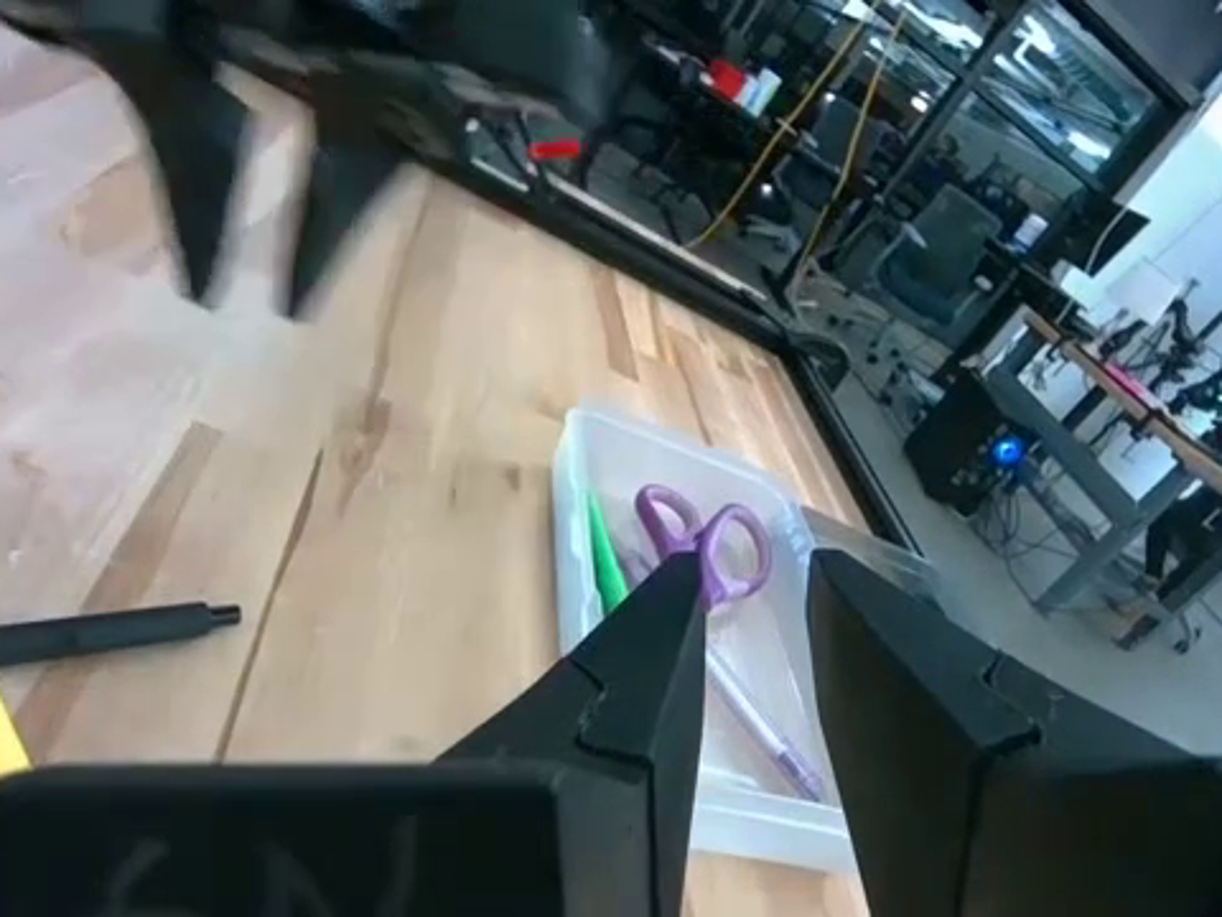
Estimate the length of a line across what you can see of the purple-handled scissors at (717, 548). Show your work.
Real size ≈ 7.1 cm
Opposite edges: (661, 485), (754, 589)
Size in pixels = √((754 - 661)² + (589 - 485)²) = 140 px
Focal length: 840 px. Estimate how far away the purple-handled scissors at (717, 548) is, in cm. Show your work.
Distance = focal length · real size / size in pixels = 840 · 7.1 / 140 = 42.6 cm
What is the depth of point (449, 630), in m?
0.290
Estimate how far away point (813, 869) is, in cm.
29.6
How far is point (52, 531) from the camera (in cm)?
23.4
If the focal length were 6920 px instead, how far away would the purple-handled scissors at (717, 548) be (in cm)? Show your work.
Distance = focal length · real size / size in pixels = 6920 · 7.1 / 140 = 350.9 cm
